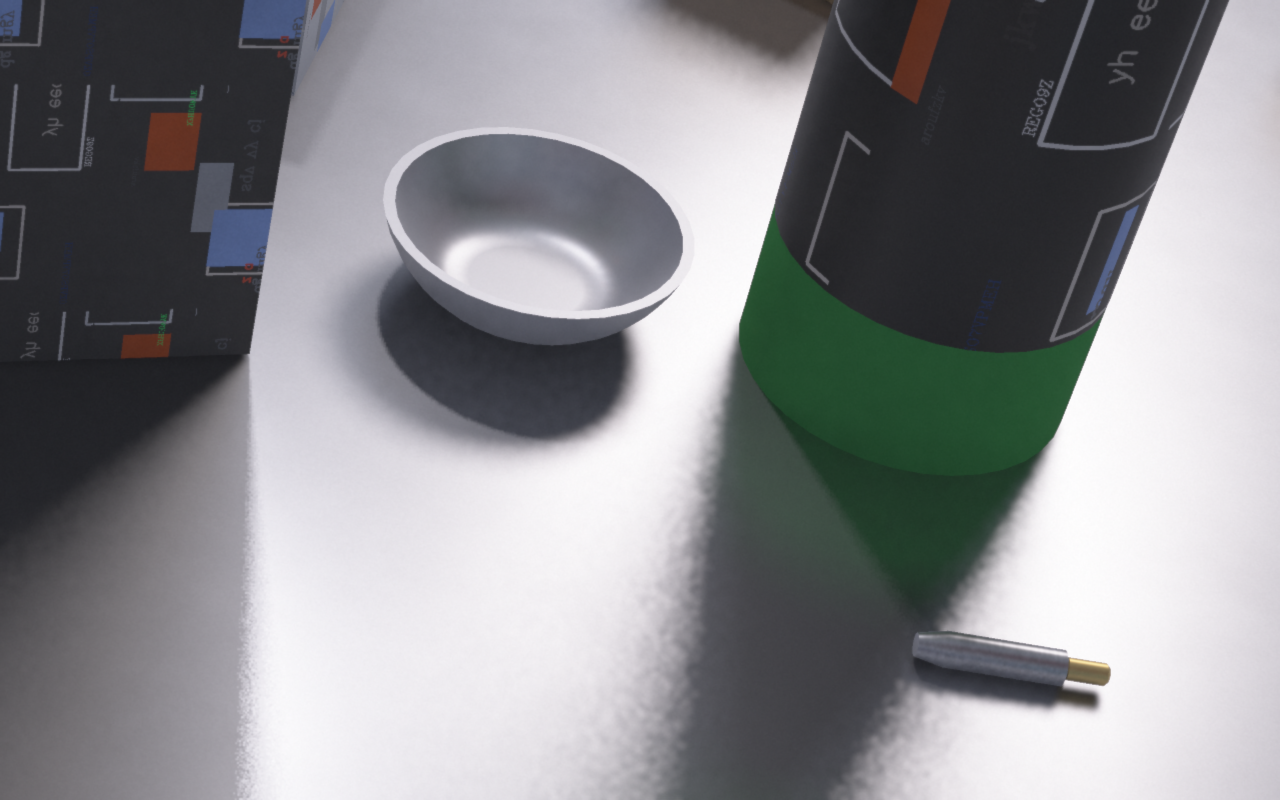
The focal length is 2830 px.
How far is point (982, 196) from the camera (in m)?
0.654
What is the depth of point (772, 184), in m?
0.792
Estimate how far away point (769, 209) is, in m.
0.782
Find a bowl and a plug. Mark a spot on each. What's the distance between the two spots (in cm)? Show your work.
Bowl: at (536, 233), depth ≈ 74.2 cm
Plug: at (1007, 659), depth ≈ 64.9 cm
Offset in the image plane ≈ 15.2 cm
Depth offset = 74.2 − 64.9 = 9.3 cm
Distance = √(offset in the image plane² + depth offset²) = √(15.2² + 9.3²) = 17.8 cm
